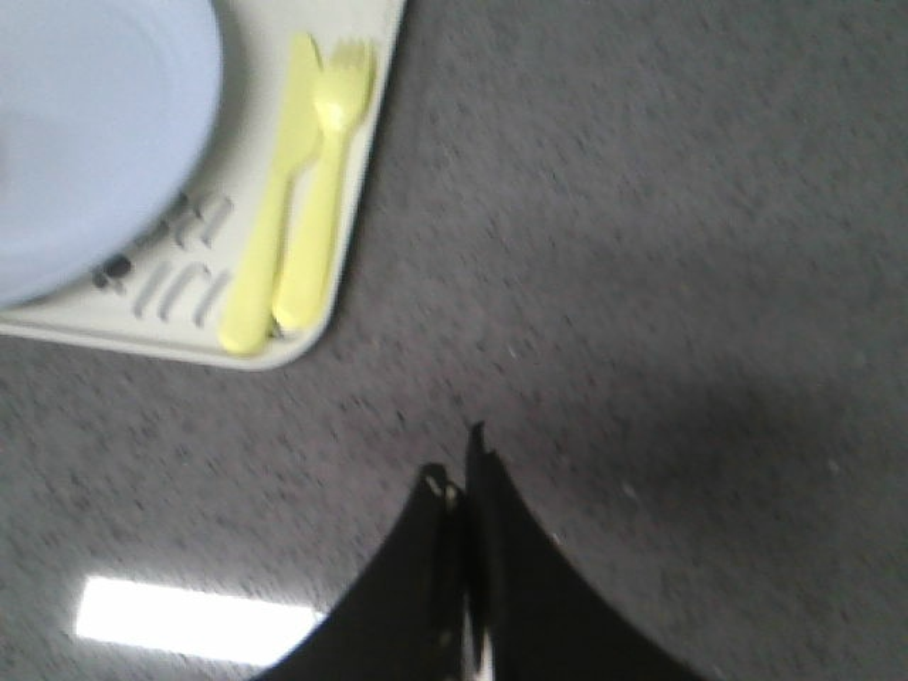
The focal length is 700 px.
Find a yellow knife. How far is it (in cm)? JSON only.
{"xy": [244, 329], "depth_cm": 31.3}
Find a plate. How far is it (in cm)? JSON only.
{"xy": [111, 81], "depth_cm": 35.3}
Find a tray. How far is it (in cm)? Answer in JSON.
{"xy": [152, 301], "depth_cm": 32.2}
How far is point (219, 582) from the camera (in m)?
0.29
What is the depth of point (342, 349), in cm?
31.9
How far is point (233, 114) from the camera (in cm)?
34.5
